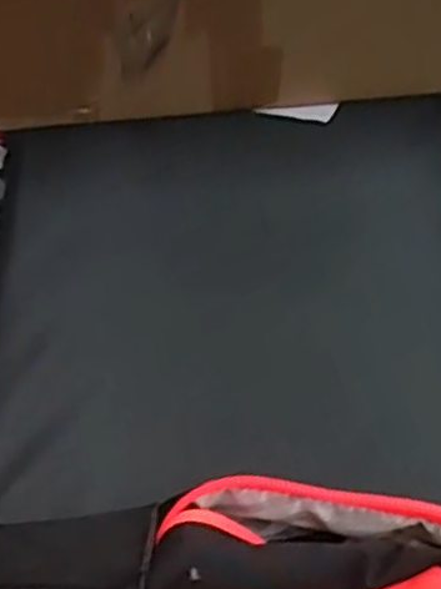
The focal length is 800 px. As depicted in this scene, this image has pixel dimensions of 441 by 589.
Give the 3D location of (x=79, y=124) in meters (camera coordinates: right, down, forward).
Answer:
(-0.114, -0.138, 0.637)

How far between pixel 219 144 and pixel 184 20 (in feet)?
0.313

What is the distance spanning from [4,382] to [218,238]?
17.9cm

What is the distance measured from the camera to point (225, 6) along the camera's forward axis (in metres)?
0.587

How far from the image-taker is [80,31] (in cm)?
59.5

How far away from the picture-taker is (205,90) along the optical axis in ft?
2.094

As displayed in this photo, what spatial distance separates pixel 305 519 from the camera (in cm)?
27.5

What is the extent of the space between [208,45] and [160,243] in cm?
18.6

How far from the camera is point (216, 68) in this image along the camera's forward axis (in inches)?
24.58

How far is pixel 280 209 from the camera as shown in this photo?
539 millimetres

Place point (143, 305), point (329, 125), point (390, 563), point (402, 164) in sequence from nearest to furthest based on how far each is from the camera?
point (390, 563)
point (143, 305)
point (402, 164)
point (329, 125)

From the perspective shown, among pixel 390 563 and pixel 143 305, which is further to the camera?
pixel 143 305

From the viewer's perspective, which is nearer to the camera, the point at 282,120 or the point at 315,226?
the point at 315,226

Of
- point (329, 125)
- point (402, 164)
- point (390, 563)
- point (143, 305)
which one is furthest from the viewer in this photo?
point (329, 125)

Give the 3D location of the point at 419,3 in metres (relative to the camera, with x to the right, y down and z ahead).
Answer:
(0.156, -0.229, 0.627)

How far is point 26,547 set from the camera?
27.8 cm

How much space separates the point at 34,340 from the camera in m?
0.427

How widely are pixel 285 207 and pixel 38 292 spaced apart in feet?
0.589

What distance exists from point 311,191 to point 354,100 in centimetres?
15.3

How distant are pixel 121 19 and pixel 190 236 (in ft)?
0.624

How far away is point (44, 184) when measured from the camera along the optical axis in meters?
0.571

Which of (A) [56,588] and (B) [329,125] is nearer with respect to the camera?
(A) [56,588]

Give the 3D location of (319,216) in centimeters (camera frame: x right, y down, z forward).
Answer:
(6.5, -5.2, 53.2)
